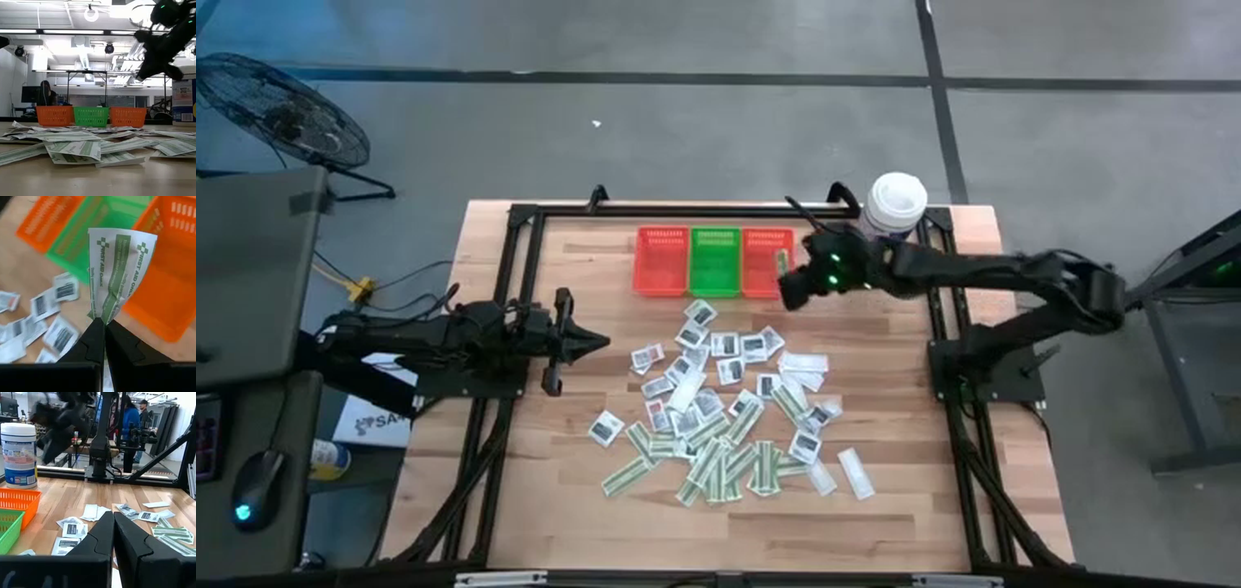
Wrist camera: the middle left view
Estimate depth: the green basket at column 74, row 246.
30.2 centimeters

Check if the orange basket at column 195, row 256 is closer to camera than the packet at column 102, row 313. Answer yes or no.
no

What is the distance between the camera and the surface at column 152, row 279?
24.9 centimeters

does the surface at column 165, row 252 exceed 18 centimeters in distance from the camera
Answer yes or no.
yes

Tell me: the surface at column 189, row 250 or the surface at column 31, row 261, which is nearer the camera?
the surface at column 189, row 250

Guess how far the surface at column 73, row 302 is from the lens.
29.5 centimeters

